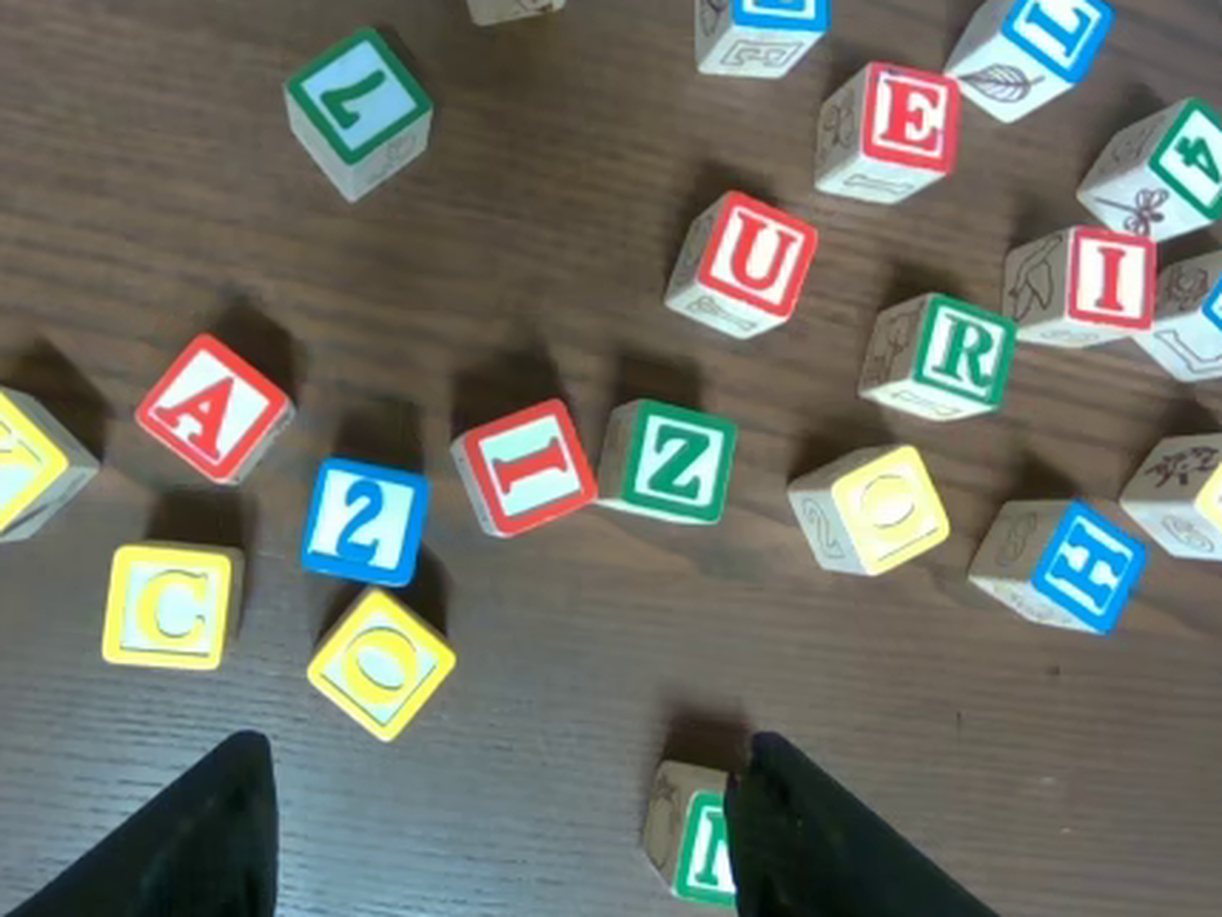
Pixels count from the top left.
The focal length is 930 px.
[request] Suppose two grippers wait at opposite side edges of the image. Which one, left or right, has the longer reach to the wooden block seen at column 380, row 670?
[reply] right
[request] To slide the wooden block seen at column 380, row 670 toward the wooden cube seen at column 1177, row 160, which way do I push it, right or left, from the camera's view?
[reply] right
